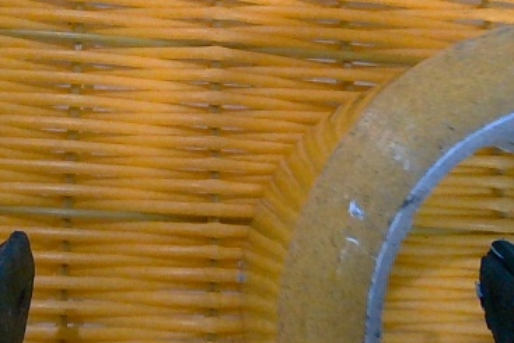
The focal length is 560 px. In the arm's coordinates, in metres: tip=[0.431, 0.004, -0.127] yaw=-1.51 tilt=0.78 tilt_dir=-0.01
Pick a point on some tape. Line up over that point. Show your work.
Tape: at (342, 259)
Spot straight below the gripper: (249, 256)
Error right in the picture ≈ 0.012 m
Error up in the picture ≈ -0.002 m
Picture right, in the arm's axes = (cos(yaw), sin(yaw)) = (cos(-1.51), sin(-1.51)) = (0.061, -0.998)
Picture up, in the arm's axes = (-sin(yaw), cos(yaw)) = (0.998, 0.061)
Move = error right × picture right + error up × picture up = 0.012 × (0.061, -0.998) + (-0.002) × (0.998, 0.061) = (-0.001, -0.012) m
Goal = tip + move = (0.431, 0.004) + (-0.001, -0.012) = (0.430, -0.008) m
Distance to move = √((-0.001)² + (-0.012)²) = 0.012 m
Lined up before the move (within 0.02 m)? 0.012 < 0.02, so yes
